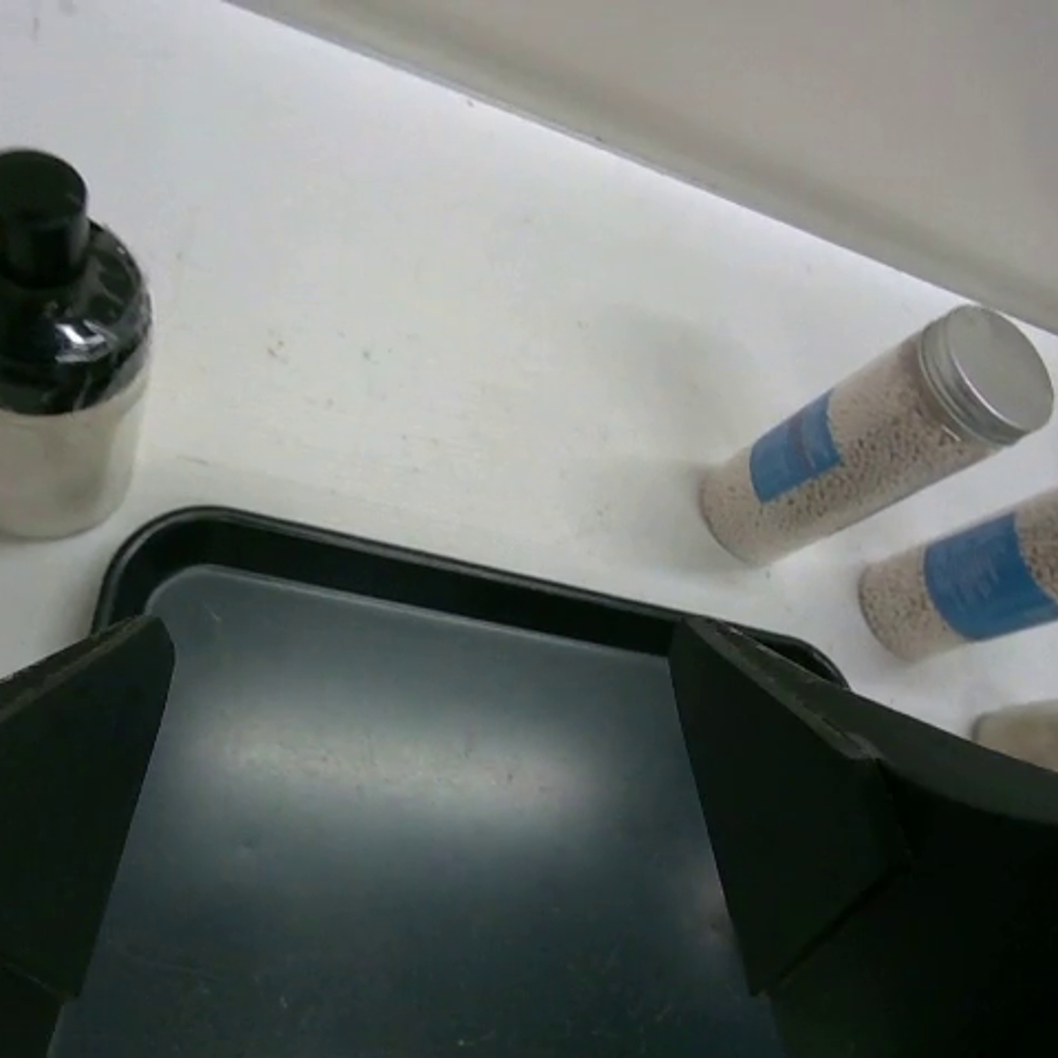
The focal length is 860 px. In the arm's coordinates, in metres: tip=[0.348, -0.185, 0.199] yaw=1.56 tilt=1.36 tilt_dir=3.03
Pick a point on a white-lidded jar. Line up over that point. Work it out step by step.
White-lidded jar: at (953, 395)
Going straight down, the gripper lands at: (215, 801)
Offset right in the image ~ 0.232 m
Offset up in the image ~ 0.140 m
Image right, in the arm's axes = (cos(yaw), sin(yaw)) = (cos(1.56), sin(1.56)) = (0.011, 1.000)
Image up, in the arm's axes = (-sin(yaw), cos(yaw)) = (-1.000, 0.011)
Move = offset right * image right + offset up * image up = 0.232 * (0.011, 1.000) + 0.140 * (-1.000, 0.011) = (-0.137, 0.234) m
Target = tip + move = (0.348, -0.185) + (-0.137, 0.234) = (0.211, 0.049) m
Distance to move = sqrt((-0.137)**2 + 0.234**2) = 0.271 m
Lined up to begin with (within 0.02 m)? 0.271 >= 0.02, so no
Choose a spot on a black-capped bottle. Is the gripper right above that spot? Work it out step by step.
Black-capped bottle: at (31, 296)
Going straight down, the gripper lands at: (215, 801)
Offset right in the image ~ -0.080 m
Offset up in the image ~ 0.099 m
Image right, in the arm's axes = (cos(yaw), sin(yaw)) = (cos(1.56), sin(1.56)) = (0.011, 1.000)
Image up, in the arm's axes = (-sin(yaw), cos(yaw)) = (-1.000, 0.011)
Move = offset right * image right + offset up * image up = -0.080 * (0.011, 1.000) + 0.099 * (-1.000, 0.011) = (-0.100, -0.079) m
Target = tip + move = (0.348, -0.185) + (-0.100, -0.079) = (0.248, -0.264) m
Distance to move = sqrt((-0.100)**2 + (-0.079)**2) = 0.127 m
Lined up (within 0.02 m)? 0.127 >= 0.02, so no
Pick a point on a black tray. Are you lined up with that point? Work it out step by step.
Black tray: at (419, 836)
Going straight down, the gripper lands at: (215, 801)
Offset right in the image ~ 0.077 m
Offset up in the image ~ -0.008 m
Image right, in the arm's axes = (cos(yaw), sin(yaw)) = (cos(1.56), sin(1.56)) = (0.011, 1.000)
Image up, in the arm's axes = (-sin(yaw), cos(yaw)) = (-1.000, 0.011)
Move = offset right * image right + offset up * image up = 0.077 * (0.011, 1.000) + (-0.008) * (-1.000, 0.011) = (0.009, 0.077) m
Target = tip + move = (0.348, -0.185) + (0.009, 0.077) = (0.357, -0.108) m
Distance to move = sqrt(0.009**2 + 0.077**2) = 0.078 m
Lined up (within 0.02 m)? 0.078 >= 0.02, so no
